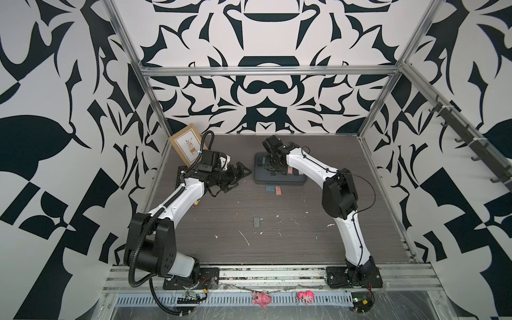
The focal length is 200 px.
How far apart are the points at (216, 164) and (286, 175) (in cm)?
44.9
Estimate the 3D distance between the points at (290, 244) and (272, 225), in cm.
10.4
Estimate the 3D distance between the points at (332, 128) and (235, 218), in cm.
79.7
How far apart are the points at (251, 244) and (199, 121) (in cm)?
74.9
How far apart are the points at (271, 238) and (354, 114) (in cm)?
83.9
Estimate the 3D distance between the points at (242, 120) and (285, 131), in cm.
27.2
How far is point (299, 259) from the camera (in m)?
0.799
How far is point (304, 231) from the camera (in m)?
0.872
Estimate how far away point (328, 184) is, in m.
0.560
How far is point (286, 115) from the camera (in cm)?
117.1
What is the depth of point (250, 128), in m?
1.240
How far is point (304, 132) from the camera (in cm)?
127.8
